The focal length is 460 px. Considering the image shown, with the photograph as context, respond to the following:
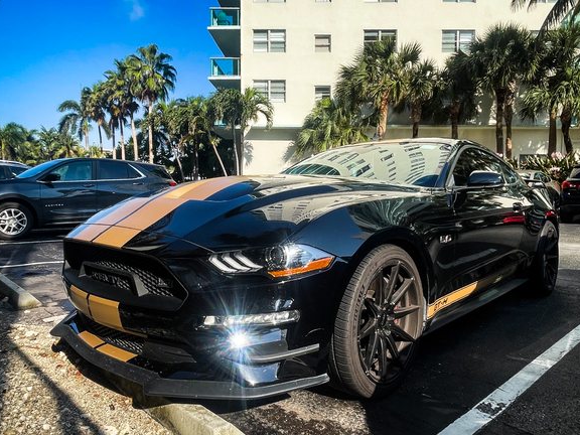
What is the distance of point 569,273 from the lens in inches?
212

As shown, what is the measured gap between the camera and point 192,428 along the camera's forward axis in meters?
1.90

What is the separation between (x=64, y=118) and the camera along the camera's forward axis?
5509 cm

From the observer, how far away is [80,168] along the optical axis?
849cm

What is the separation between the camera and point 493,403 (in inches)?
90.9

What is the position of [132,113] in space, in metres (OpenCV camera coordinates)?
(-15.19, -10.05, 44.10)

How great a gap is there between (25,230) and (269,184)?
6.99 m

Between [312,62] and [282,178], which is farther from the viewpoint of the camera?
[312,62]

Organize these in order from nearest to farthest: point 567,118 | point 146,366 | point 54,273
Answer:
point 146,366, point 54,273, point 567,118

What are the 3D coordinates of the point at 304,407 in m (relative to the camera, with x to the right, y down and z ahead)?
(0.07, 0.95, 2.28)

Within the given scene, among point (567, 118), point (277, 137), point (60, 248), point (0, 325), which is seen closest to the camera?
point (0, 325)

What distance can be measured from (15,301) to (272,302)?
288cm

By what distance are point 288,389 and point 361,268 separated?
2.16 ft

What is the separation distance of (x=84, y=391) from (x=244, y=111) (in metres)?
22.0

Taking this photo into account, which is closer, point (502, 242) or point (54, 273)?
point (502, 242)

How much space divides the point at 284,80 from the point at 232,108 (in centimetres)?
343

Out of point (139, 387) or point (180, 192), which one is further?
point (180, 192)

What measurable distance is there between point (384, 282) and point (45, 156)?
79320 millimetres

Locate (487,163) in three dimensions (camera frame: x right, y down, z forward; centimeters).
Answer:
(169, -46, 389)

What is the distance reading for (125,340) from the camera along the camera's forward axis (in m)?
2.19

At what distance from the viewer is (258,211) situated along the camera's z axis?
223 cm

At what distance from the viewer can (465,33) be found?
2440 centimetres

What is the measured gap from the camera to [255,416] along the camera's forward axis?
221 centimetres
